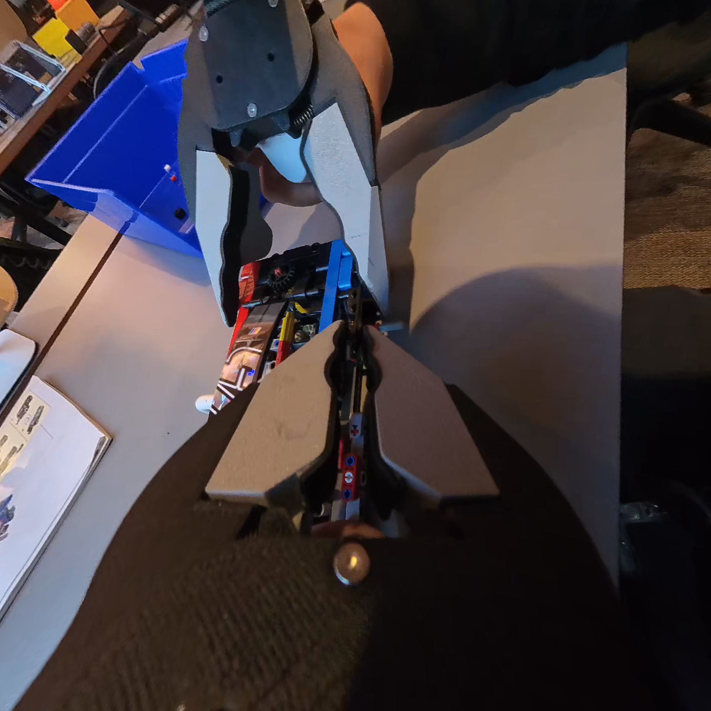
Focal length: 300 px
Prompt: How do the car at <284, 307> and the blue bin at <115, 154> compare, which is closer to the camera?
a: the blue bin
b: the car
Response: b

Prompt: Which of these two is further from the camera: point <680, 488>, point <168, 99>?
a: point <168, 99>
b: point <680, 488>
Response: a

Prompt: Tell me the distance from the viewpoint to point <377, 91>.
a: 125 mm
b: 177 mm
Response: b

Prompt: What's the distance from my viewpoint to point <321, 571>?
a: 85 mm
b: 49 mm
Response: b

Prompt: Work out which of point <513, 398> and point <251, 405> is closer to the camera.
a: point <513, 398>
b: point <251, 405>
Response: b

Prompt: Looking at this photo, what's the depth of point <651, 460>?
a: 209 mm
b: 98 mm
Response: a

